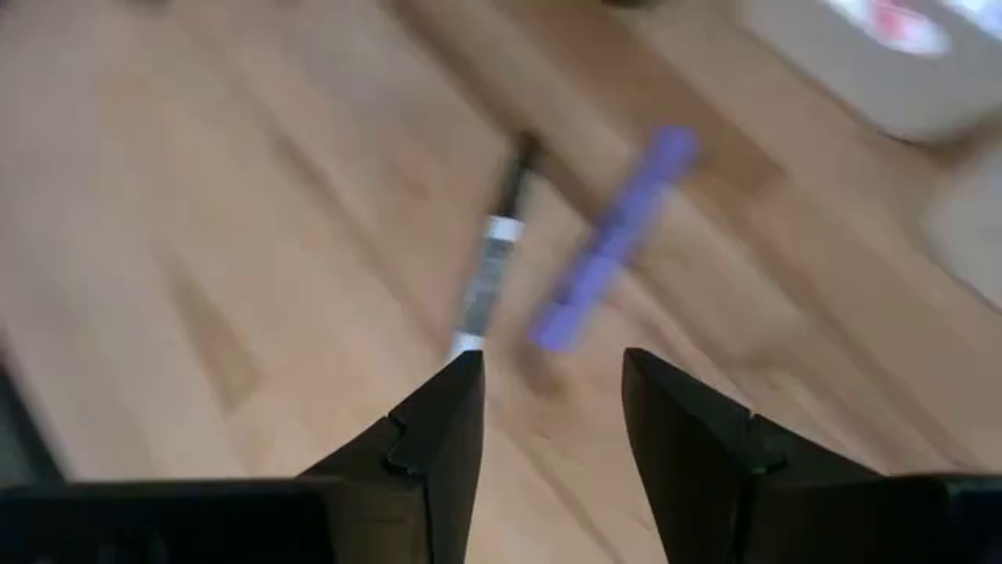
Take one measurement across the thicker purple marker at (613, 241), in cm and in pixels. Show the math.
True span ≈ 12.3 cm
Edges: (544, 349), (687, 128)
Apparent span = √((687 − 544)² + (349 − 128)²) = 263 px
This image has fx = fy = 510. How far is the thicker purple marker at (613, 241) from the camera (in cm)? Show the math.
Distance = focal length × true span ÷ apparent span = 510 × 12.3 ÷ 263 = 23.9 cm
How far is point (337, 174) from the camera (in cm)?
28.4
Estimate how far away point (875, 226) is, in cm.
22.3
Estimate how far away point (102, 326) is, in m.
0.303
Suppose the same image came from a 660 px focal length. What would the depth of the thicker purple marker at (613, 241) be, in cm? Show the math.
Distance = focal length × true span ÷ apparent span = 660 × 12.3 ÷ 263 = 30.9 cm
